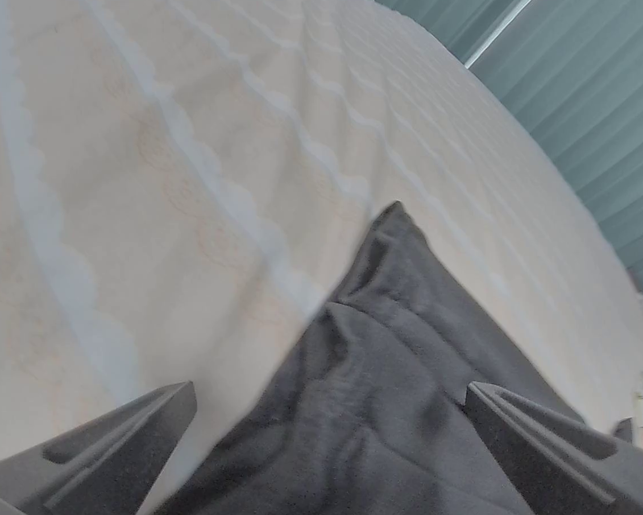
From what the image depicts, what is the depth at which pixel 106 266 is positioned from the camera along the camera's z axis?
93mm

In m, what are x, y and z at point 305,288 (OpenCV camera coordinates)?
(-0.007, 0.014, 0.131)

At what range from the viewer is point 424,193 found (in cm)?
22.8

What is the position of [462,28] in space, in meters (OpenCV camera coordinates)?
(0.686, -1.117, 1.117)

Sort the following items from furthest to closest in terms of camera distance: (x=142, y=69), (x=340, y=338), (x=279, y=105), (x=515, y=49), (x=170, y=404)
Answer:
(x=515, y=49) > (x=279, y=105) > (x=142, y=69) > (x=340, y=338) > (x=170, y=404)

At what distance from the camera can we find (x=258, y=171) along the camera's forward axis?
0.494ft

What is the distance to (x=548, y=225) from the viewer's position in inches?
16.50

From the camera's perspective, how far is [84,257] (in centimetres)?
8.9

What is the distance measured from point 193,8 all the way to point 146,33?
0.279 feet

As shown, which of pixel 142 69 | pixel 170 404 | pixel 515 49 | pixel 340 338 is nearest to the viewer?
pixel 170 404

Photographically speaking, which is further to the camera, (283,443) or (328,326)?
(328,326)

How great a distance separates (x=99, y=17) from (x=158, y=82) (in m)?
0.098

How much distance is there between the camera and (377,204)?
18.7 cm

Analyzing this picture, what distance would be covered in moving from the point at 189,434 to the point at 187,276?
5.6 centimetres

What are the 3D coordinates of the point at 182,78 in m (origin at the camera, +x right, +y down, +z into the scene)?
(-0.087, -0.111, 0.156)

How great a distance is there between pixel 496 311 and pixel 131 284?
0.757 feet

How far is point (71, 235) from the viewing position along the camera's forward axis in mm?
89

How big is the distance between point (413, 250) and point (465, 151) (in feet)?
0.828

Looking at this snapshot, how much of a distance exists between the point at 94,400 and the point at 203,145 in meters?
0.122

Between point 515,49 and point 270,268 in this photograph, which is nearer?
point 270,268

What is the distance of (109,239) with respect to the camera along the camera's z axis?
97 mm

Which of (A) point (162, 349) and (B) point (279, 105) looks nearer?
(A) point (162, 349)

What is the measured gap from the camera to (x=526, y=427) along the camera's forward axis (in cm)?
6.4
